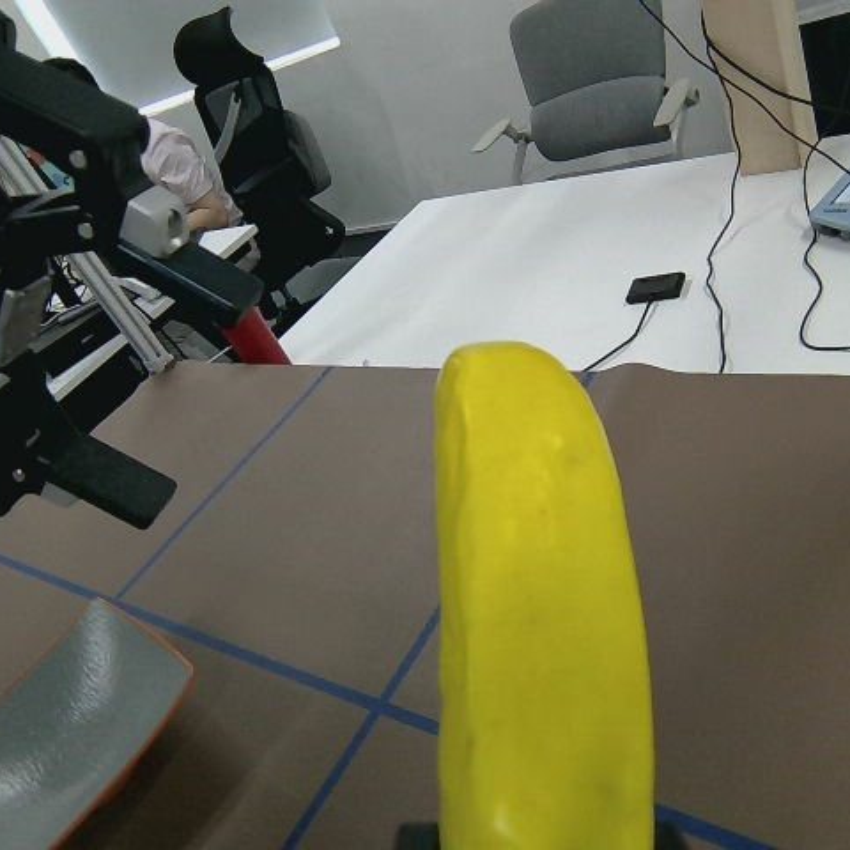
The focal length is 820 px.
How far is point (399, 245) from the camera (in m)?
1.64
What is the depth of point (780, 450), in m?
0.66
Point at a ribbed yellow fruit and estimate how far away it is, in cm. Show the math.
Position in the image: (546, 742)
Opposite edges: (443, 597), (637, 596)
Apparent size = √((637 − 443)² + (597 − 596)²) = 194 px
Actual size ≈ 3.1 cm
Distance = focal length × actual size ÷ apparent size = 820 × 3.1 ÷ 194 = 13.1 cm
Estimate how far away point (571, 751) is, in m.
0.12
